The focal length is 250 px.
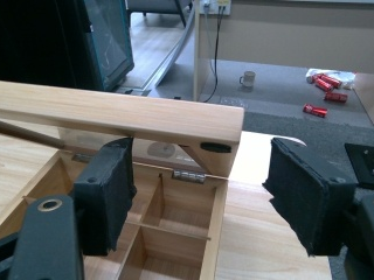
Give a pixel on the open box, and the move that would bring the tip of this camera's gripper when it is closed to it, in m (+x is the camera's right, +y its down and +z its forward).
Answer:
[167, 232], offset (-0.025, 0.085, 0.138)

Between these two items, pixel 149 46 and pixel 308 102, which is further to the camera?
pixel 149 46

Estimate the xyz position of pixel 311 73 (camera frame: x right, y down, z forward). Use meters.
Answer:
(1.027, -0.556, 2.115)

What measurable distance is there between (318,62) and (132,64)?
148.2cm

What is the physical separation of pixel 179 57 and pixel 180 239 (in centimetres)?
237.0

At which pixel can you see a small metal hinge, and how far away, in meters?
[188,175], 0.295 meters

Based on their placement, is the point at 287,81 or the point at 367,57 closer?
the point at 367,57

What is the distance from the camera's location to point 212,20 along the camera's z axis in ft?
4.79

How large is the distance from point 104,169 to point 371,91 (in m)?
2.11

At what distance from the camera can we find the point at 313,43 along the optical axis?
1.42m

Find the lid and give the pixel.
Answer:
[109, 114]

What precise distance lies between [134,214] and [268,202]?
18.5cm

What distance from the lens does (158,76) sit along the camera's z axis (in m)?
2.13

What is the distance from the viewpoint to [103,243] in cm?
7.1

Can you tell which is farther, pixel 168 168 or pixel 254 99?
pixel 254 99

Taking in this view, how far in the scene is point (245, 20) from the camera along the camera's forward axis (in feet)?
4.66

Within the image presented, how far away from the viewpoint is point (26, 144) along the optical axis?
46.3cm

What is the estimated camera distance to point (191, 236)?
9.72 inches

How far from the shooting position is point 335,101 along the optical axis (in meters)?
1.84

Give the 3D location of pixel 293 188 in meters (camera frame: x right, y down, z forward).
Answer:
(0.034, 0.016, 0.082)
